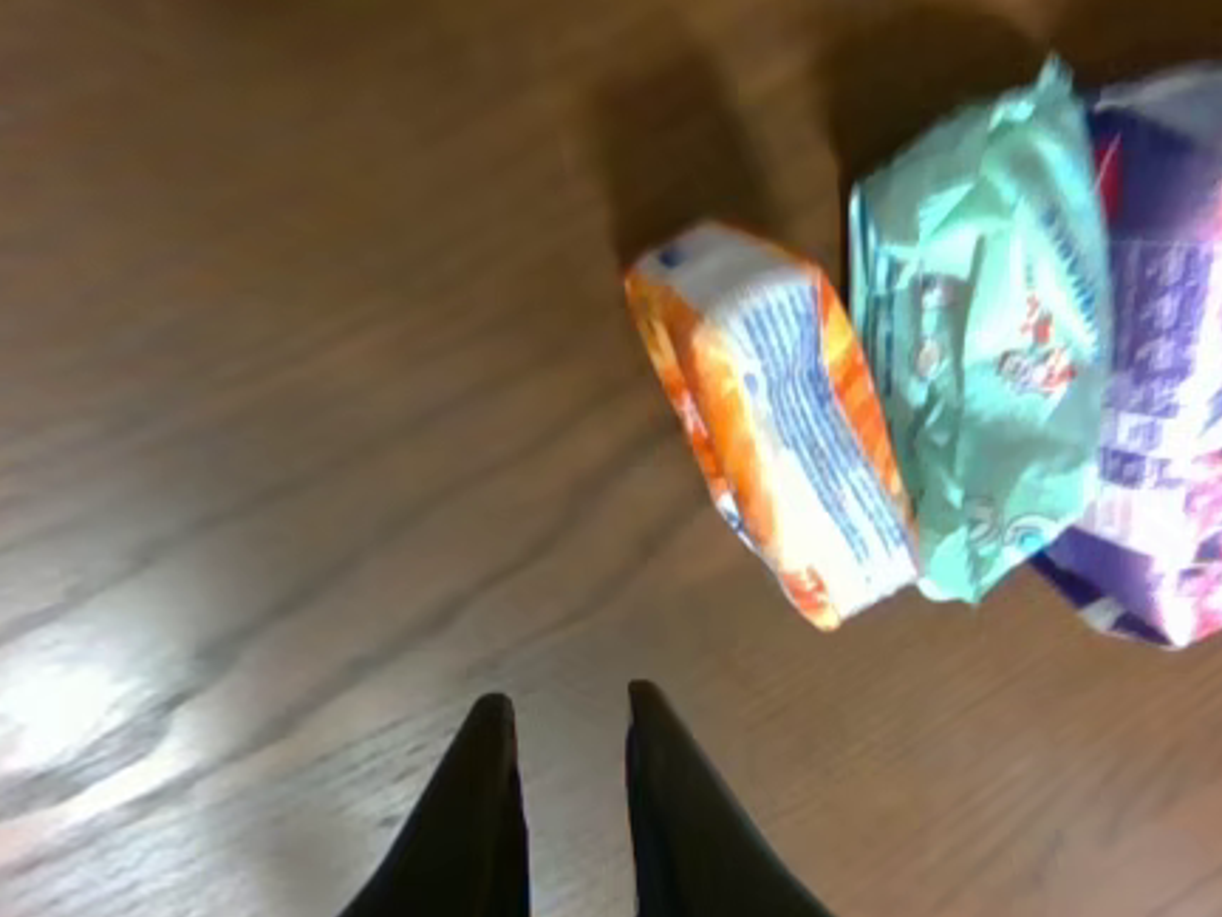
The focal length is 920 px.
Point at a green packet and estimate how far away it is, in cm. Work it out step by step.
Position in the image: (982, 244)
Edges: (951, 116), (1030, 553)
Span in pixels = √((1030 - 951)² + (553 - 116)²) = 444 px
Real span ≈ 9.6 cm
Distance = focal length · real span / span in pixels = 920 · 9.6 / 444 = 19.9 cm
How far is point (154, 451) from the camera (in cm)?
17.9
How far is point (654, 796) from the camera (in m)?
0.068
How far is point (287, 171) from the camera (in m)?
0.174
